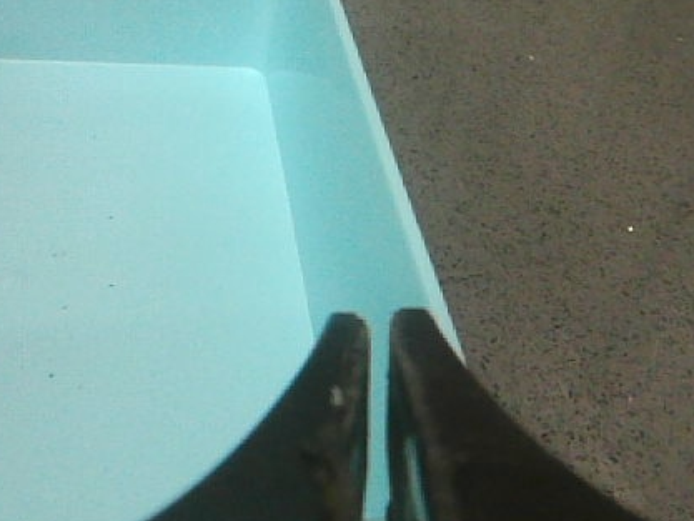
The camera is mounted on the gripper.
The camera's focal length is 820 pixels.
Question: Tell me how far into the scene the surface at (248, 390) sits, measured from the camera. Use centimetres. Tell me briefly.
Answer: Depth: 30.6 cm.

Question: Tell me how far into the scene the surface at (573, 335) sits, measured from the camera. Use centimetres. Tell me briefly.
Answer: Depth: 35.1 cm.

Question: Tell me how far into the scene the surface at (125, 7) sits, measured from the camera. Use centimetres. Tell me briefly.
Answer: Depth: 40.4 cm.

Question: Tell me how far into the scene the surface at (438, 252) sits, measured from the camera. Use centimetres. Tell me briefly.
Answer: Depth: 37.6 cm.

